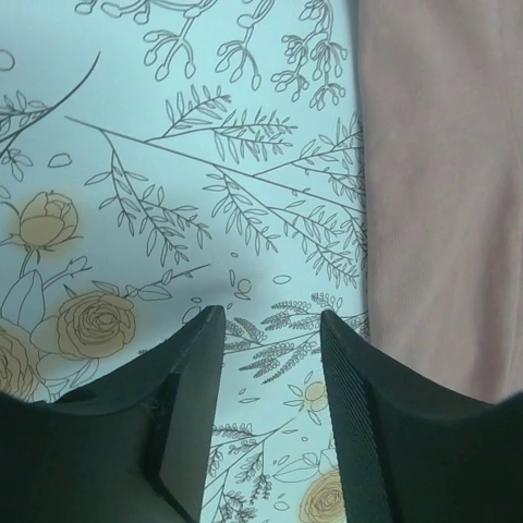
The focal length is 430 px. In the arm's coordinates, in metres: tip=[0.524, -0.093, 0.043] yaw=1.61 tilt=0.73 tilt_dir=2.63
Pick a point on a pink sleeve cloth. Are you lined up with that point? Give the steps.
Pink sleeve cloth: at (495, 100)
Where the gripper would land if lowered straight down: (242, 294)
Offset right in the image ≈ 0.117 m
Offset up in the image ≈ 0.077 m
Image right, in the arm's axes = (cos(yaw), sin(yaw)) = (cos(1.61), sin(1.61)) = (-0.039, 0.999)
Image up, in the arm's axes = (-sin(yaw), cos(yaw)) = (-0.999, -0.039)
Move = offset right * image right + offset up * image up = 0.117 * (-0.039, 0.999) + 0.077 * (-0.999, -0.039) = (-0.081, 0.114) m
Target = tip + move = (0.524, -0.093) + (-0.081, 0.114) = (0.443, 0.021) m
Length of the move = sqrt((-0.081)^2 + 0.114^2) = 0.140 m
Lined up (within 0.02 m)? 0.140 >= 0.02, so no
